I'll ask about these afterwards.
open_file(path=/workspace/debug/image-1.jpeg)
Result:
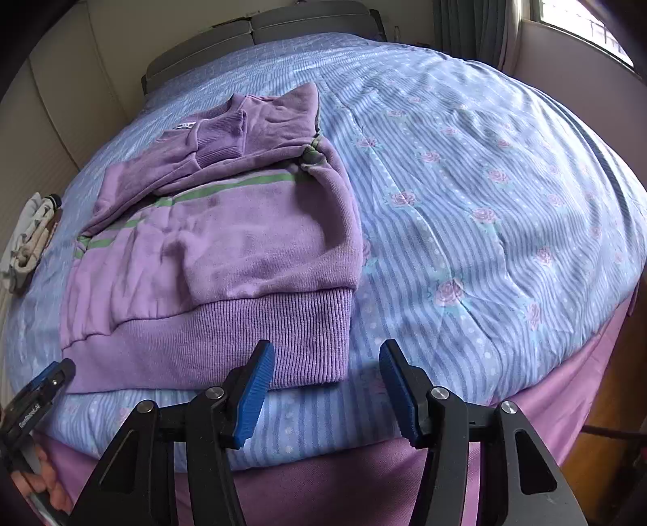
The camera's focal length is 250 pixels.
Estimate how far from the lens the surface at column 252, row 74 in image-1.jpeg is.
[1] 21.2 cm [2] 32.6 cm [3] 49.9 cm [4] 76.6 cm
[3] 49.9 cm
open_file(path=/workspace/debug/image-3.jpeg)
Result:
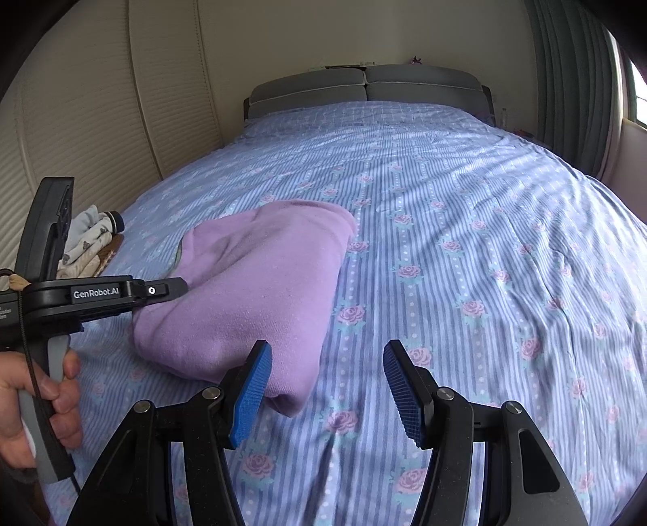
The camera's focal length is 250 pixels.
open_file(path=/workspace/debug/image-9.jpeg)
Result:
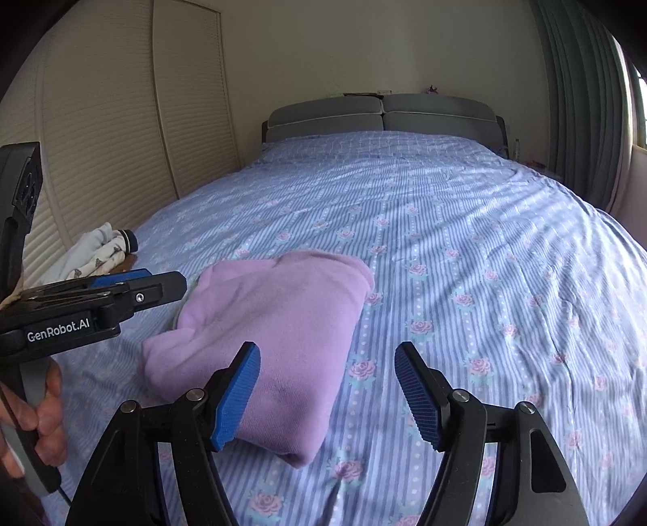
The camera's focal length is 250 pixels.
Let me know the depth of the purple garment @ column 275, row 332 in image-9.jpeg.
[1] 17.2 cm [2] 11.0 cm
[1] 17.2 cm
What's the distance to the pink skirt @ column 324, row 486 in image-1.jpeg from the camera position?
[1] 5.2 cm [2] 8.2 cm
[2] 8.2 cm
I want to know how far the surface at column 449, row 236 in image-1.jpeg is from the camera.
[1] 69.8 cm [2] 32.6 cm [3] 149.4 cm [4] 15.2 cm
[4] 15.2 cm
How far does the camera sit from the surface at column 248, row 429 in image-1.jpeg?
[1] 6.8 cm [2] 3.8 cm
[1] 6.8 cm
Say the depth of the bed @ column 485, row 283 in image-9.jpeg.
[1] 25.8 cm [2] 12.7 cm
[1] 25.8 cm
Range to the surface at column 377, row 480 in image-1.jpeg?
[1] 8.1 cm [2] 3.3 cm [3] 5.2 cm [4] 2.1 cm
[1] 8.1 cm
